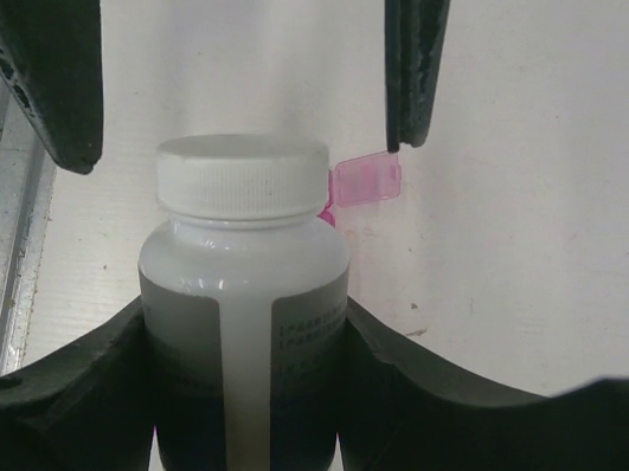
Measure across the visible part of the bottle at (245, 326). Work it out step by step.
Actual span ≈ 4.5 cm
Opposite edges: (146, 326), (342, 326)
Span in pixels = 342 - 146 = 196 px
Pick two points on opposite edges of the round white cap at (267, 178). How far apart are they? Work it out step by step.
Actual span ≈ 3.6 cm
Opposite edges: (158, 178), (327, 178)
Span in pixels = 327 - 158 = 169 px
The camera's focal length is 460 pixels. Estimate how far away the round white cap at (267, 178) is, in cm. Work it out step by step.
Distance from the camera = focal length · actual span / span in pixels = 460 · 3.6 / 169 = 9.8 cm
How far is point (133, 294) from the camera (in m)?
0.279
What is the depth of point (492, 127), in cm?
30.6
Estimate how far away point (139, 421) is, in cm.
10.9
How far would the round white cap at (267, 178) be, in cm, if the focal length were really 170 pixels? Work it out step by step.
Distance from the camera = focal length · actual span / span in pixels = 170 · 3.6 / 169 = 3.6 cm
